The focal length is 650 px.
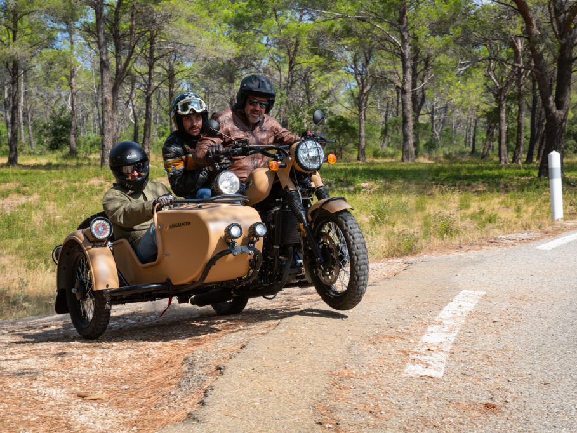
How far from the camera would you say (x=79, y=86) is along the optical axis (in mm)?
71954

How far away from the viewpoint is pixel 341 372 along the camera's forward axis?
12.1 ft

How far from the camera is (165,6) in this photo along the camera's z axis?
2949cm

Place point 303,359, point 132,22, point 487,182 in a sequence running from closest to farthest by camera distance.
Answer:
point 303,359 → point 487,182 → point 132,22

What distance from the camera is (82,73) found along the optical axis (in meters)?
74.8

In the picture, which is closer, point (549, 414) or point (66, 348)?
point (549, 414)

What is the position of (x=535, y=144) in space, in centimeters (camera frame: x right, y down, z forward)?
(1421, -415, 3739)

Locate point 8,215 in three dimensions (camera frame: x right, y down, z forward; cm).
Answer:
(-657, -2, 1529)

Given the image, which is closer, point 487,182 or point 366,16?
point 487,182

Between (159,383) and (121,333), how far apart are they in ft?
7.15

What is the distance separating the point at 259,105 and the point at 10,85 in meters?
66.0

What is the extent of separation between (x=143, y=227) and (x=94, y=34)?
31652mm

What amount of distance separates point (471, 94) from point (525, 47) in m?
17.8

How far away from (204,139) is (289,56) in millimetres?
42007

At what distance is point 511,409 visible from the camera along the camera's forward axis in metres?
3.12

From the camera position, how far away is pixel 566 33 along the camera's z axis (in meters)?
20.1

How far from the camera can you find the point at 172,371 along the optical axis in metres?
4.24

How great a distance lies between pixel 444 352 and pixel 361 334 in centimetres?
60

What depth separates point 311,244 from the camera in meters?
5.07

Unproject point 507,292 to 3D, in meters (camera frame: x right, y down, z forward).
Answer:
(2.00, 0.69, 5.95)

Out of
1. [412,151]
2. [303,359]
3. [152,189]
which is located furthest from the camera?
[412,151]

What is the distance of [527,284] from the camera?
6.29 meters

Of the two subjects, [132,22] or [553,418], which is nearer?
[553,418]
